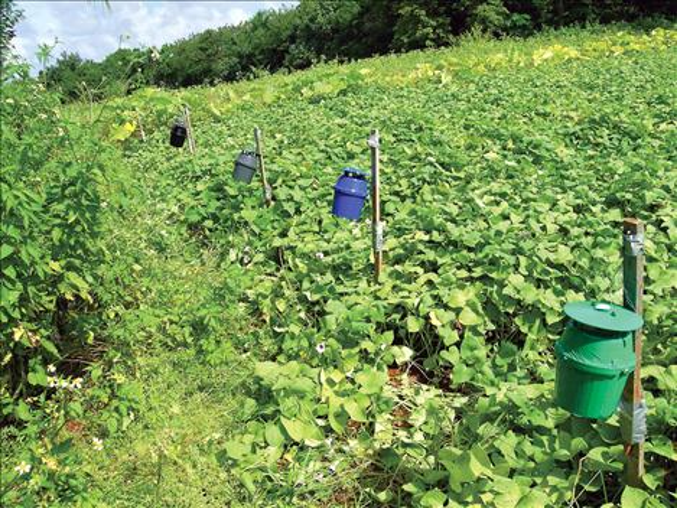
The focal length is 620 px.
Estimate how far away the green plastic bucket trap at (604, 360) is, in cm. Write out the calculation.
Opposite edges: (598, 301), (598, 419)
Actual span: about 35.2 cm
Apparent span = 419 - 301 = 118 px
Depth = focal length * actual span / apparent span = 620 * 35.2 / 118 = 184.9 cm
